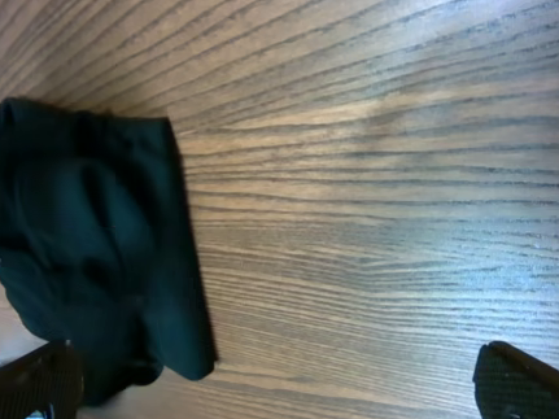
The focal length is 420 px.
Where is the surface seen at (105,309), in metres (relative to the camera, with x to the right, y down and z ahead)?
(-0.120, 0.069, 0.288)

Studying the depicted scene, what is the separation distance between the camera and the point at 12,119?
0.922ft

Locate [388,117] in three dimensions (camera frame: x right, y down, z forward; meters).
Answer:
(0.043, -0.036, 0.165)

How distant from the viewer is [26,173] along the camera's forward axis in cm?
24.6

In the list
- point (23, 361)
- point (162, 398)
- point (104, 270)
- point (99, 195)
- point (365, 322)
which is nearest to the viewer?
point (23, 361)

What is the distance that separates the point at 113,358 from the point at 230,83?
228mm

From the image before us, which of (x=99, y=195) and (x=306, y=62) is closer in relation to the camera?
(x=306, y=62)

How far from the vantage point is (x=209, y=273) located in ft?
0.89

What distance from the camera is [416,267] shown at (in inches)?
7.40

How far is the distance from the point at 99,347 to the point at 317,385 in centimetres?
16.1

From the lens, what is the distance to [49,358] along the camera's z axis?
0.08 meters

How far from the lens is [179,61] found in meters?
0.21

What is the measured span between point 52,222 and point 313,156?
0.548 ft

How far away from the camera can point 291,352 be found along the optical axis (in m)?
0.26

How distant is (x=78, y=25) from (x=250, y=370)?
24.3 cm

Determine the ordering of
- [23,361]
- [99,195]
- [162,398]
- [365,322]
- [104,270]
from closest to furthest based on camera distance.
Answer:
1. [23,361]
2. [365,322]
3. [99,195]
4. [104,270]
5. [162,398]

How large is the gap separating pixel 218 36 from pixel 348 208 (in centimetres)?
9.8

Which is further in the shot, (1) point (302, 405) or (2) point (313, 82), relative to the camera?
(1) point (302, 405)

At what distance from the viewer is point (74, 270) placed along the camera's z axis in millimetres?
275

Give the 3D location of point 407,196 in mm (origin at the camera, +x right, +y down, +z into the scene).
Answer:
(53, -5, 175)

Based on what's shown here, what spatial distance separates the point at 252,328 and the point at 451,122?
7.09 inches

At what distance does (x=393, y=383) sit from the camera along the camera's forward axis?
227 mm

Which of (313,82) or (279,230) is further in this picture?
(279,230)
